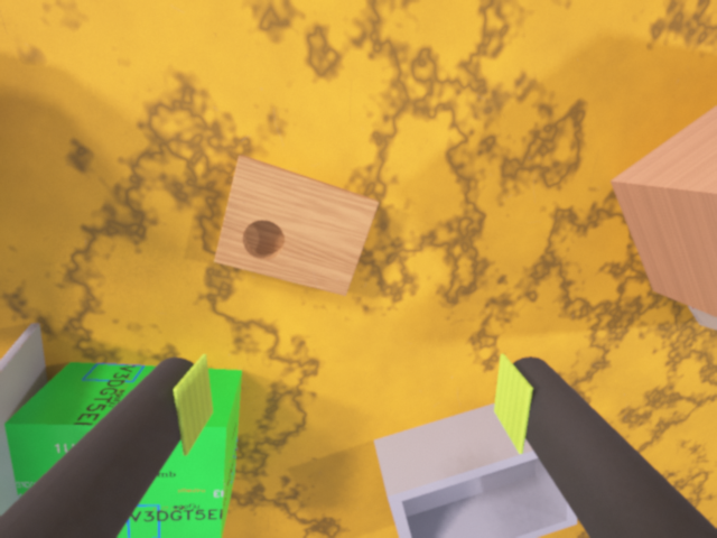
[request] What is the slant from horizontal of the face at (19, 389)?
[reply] 75°
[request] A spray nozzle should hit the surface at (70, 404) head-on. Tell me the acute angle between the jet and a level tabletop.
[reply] 0°
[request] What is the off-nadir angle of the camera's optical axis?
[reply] 21°
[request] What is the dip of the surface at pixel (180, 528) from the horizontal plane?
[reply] 0°
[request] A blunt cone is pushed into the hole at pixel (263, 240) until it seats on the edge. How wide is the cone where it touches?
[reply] 2.4 cm
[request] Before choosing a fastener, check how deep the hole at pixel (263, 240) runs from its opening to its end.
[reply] 1.1 cm
